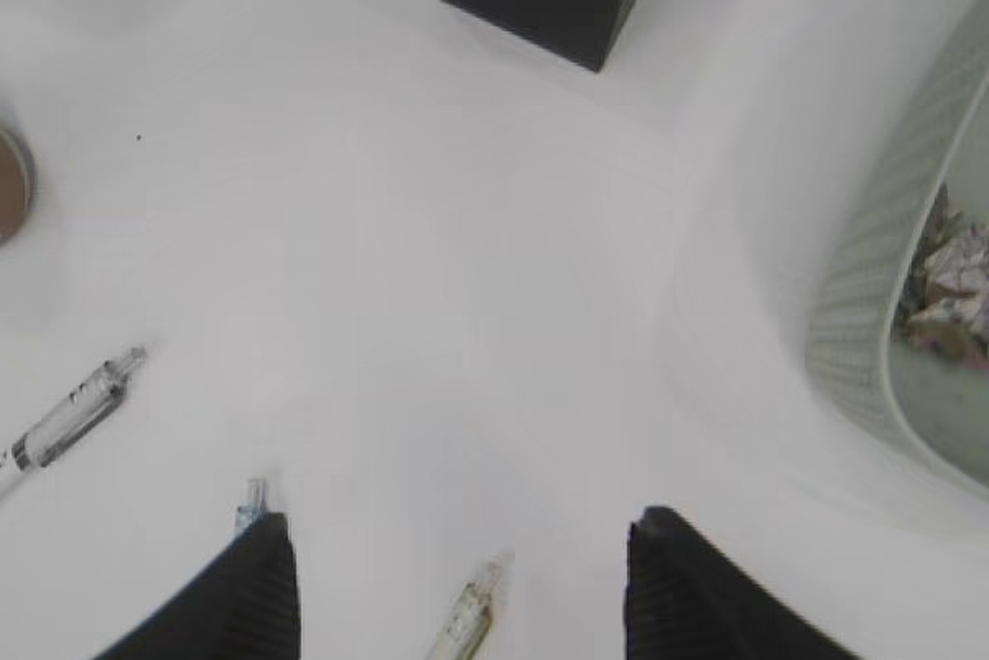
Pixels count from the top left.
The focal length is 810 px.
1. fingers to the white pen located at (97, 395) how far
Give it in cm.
The white pen located at (97, 395) is 23.7 centimeters away.
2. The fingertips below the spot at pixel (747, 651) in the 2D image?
No.
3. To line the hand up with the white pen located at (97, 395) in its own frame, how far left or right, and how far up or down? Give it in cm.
To line the gripper up with the white pen located at (97, 395) in its own frame, it should move 13.5 centimeters to the left and 6.7 centimeters down.
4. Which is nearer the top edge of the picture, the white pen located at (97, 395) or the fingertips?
The white pen located at (97, 395) is closer to the top edge than the fingertips.
